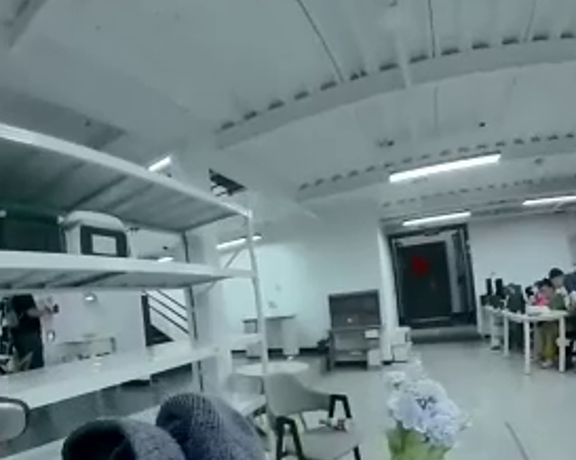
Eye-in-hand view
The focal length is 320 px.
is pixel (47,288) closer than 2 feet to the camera Nope.
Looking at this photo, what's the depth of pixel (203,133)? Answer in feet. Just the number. 9.6
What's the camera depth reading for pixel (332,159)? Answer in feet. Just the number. 13.7
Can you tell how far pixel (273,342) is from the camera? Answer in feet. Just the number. 17.6
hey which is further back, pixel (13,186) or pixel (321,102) pixel (321,102)
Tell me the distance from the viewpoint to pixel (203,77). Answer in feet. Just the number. 7.8
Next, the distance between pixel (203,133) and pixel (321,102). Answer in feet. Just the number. 3.5
